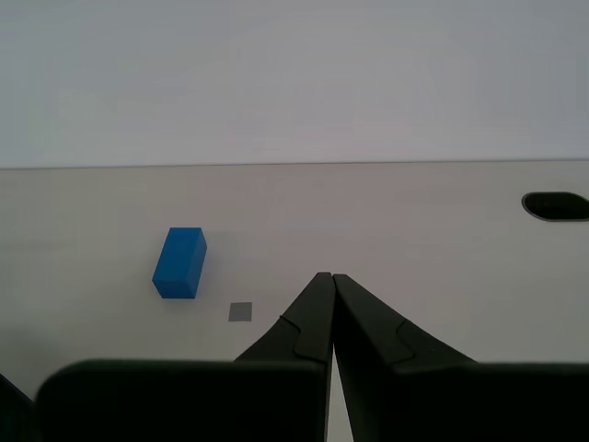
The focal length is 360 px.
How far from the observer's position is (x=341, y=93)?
0.504 metres

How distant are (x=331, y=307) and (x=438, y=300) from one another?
0.380m

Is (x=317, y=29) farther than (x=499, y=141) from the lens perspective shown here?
No

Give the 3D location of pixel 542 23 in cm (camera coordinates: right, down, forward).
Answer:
(30.0, -24.7, 43.8)

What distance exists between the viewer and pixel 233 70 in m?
0.480

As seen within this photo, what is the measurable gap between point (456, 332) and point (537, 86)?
367 millimetres

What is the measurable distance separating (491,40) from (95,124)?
0.570 metres

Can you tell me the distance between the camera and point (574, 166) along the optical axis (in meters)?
0.574

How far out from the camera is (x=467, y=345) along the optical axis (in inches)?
15.02

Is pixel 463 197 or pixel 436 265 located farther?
pixel 463 197

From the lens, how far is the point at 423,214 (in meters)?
0.512

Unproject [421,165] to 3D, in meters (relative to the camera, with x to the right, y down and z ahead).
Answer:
(0.200, -0.094, 0.584)

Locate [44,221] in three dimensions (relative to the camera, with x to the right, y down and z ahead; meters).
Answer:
(-0.372, -0.002, 0.513)

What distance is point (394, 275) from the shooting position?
0.444 meters

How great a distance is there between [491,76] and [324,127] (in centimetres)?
24.1

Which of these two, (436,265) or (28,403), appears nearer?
(28,403)

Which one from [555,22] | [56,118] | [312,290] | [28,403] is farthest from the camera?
[56,118]

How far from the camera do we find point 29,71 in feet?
1.566

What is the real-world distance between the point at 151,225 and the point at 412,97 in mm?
415

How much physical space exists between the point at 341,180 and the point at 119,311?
0.359 metres

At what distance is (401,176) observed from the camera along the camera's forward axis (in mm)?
566

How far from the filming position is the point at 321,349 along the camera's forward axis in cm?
6.1

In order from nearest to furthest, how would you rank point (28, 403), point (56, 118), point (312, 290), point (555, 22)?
1. point (312, 290)
2. point (28, 403)
3. point (555, 22)
4. point (56, 118)
